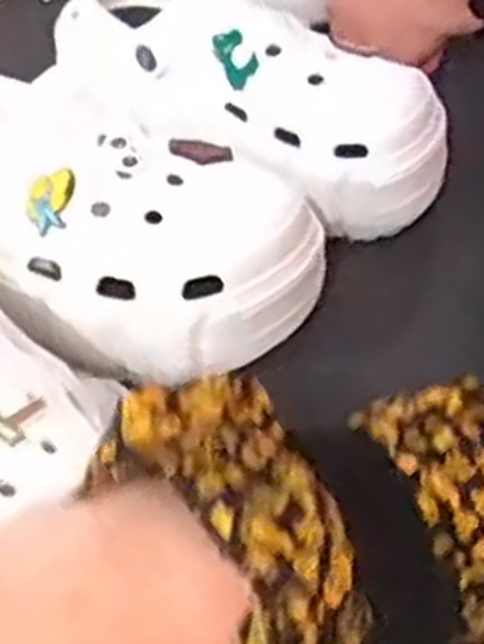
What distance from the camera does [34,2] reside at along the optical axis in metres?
0.883

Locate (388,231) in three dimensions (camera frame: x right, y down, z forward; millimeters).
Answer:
(80, -49, 596)

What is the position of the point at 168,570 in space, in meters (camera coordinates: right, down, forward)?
(-0.016, 0.056, 0.242)

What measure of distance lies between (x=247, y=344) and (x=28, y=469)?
0.142 metres

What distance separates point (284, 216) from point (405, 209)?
83 mm

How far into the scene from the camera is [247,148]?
610mm

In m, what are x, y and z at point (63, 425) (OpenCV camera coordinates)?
(-0.069, 0.041, 0.430)

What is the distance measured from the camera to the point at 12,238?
20.65 inches

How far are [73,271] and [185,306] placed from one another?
0.055 m

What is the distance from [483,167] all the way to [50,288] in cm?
42.3

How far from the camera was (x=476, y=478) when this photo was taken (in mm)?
276

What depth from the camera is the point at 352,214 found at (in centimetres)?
58.9

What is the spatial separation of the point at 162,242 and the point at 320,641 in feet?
0.977

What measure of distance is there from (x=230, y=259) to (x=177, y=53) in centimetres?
16.0

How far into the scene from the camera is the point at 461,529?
27.1 cm

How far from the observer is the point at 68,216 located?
0.516m

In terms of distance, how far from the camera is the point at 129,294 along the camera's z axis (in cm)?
51.0

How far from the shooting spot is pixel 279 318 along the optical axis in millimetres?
524
